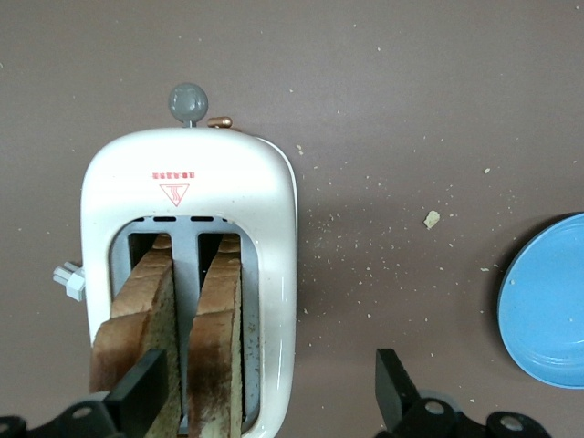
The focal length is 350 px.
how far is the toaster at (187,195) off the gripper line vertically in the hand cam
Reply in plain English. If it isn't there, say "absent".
You need 0.074 meters up.
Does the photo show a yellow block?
nope
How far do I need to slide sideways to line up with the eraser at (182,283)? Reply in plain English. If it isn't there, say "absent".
absent
